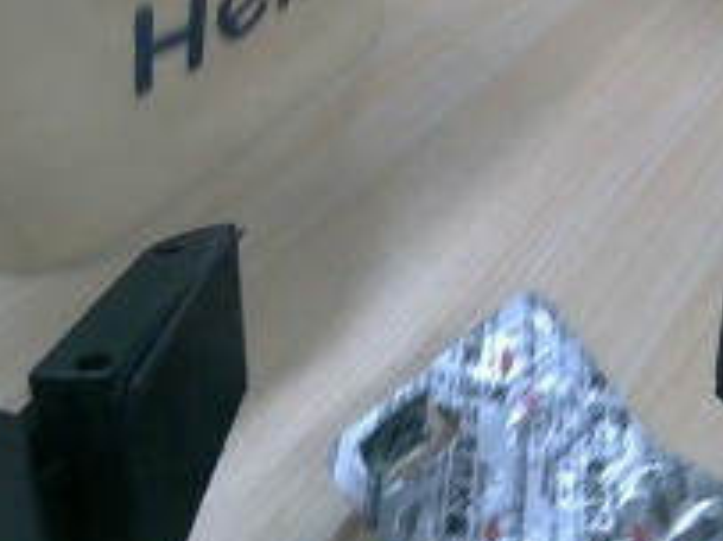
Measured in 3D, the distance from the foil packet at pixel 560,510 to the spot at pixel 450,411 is 0.027 m.
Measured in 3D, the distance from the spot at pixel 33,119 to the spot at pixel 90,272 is 0.046 m.
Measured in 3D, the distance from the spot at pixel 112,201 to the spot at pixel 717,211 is 0.152 m.
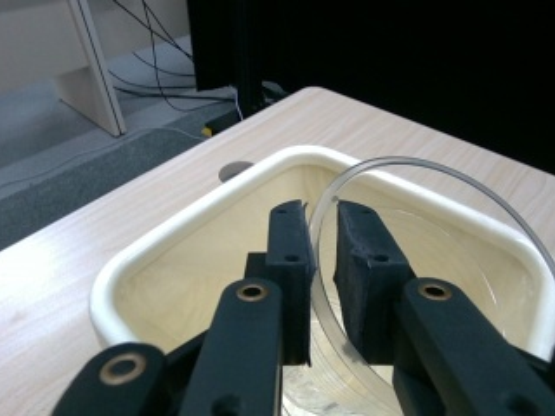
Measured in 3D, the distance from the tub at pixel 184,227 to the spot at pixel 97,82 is 1.588 m.
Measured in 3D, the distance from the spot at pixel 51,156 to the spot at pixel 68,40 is 0.482 m.
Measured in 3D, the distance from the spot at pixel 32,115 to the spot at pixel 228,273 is 2.030 m.
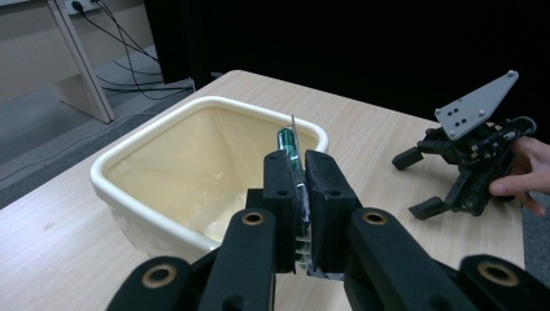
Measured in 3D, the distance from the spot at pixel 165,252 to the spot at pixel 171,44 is 1.576 m.
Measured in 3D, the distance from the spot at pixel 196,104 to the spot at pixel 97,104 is 1.614 m.
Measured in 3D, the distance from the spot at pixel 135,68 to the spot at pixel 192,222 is 2.255 m.
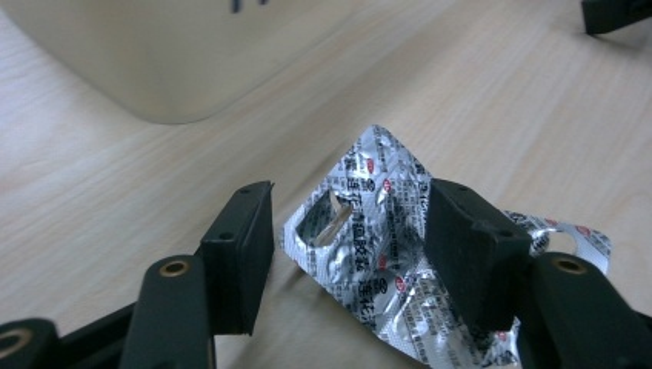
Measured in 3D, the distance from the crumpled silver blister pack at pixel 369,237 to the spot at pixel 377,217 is 0.009 m.
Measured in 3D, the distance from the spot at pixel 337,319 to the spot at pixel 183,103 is 0.094 m.
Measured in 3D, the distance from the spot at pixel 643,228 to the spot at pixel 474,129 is 0.072 m.
